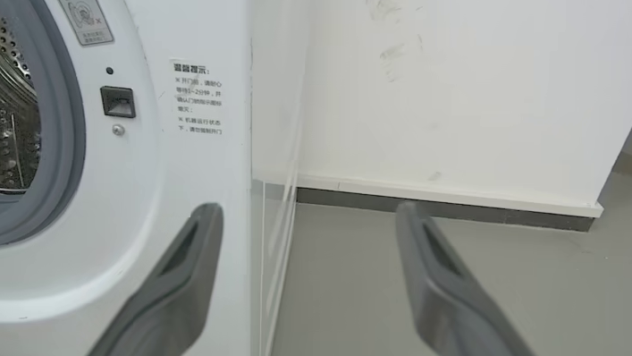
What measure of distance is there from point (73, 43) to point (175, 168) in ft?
0.353

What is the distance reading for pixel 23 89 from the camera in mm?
750

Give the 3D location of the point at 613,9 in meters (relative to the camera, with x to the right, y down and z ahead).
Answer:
(0.519, -0.295, 0.781)

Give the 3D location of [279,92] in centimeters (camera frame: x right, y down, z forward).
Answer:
(-3.6, -8.3, 42.6)

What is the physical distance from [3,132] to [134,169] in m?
0.493

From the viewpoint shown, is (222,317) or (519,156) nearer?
(222,317)

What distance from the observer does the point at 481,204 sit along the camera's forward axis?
1000 millimetres

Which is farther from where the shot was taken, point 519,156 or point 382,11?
point 519,156

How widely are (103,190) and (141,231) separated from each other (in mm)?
46

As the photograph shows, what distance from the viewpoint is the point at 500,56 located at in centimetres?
84.3

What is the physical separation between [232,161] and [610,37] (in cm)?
80.5

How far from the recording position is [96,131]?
0.330 meters

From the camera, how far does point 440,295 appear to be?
86mm

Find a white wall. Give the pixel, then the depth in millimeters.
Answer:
(449, 8), 807 millimeters

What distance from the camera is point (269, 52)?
341 mm

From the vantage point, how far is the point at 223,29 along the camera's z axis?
263mm

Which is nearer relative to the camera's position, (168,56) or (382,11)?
(168,56)

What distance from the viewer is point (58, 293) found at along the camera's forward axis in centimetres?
42.5
